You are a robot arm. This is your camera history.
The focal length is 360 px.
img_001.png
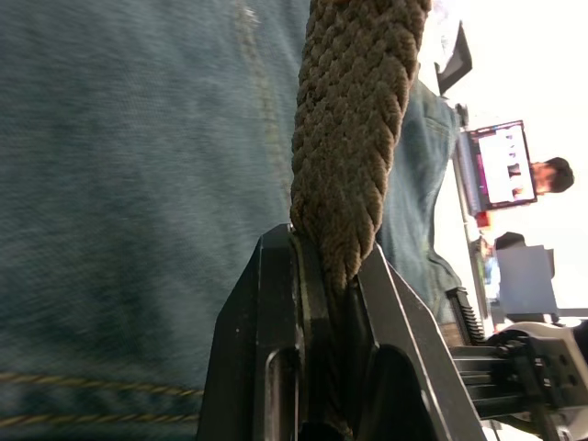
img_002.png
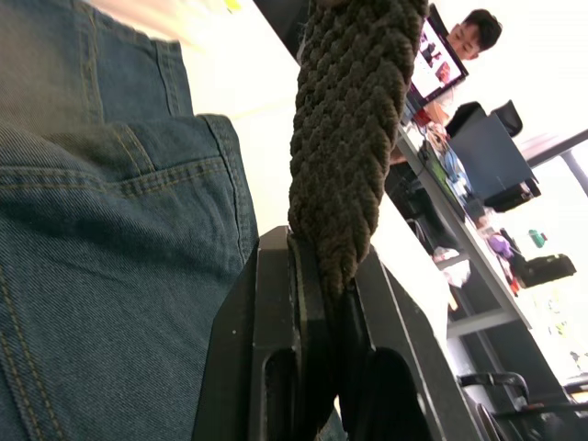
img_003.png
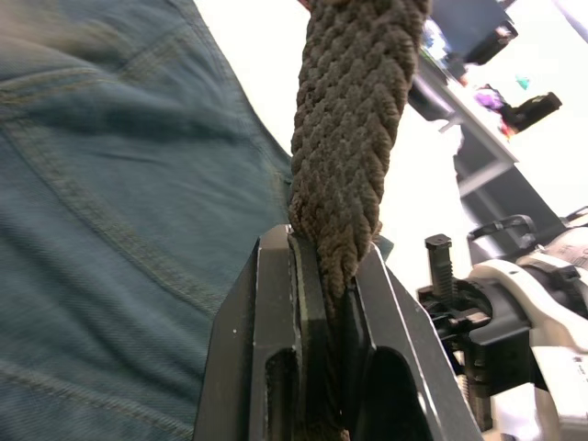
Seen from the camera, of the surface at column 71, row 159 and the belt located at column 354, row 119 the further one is the surface at column 71, row 159.
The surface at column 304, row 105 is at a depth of 8 centimeters.
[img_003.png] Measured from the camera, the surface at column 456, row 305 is 20 centimeters away.
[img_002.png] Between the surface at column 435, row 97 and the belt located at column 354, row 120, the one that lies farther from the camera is the surface at column 435, row 97.
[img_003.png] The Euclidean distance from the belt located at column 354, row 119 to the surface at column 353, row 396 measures 5 centimeters.
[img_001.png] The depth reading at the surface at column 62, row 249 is 8 centimeters.
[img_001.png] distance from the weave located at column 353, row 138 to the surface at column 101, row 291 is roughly 7 centimeters
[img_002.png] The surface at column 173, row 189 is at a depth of 24 centimeters.
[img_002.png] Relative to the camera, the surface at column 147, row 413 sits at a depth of 18 centimeters.
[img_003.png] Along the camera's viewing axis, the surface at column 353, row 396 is 6 centimeters out.
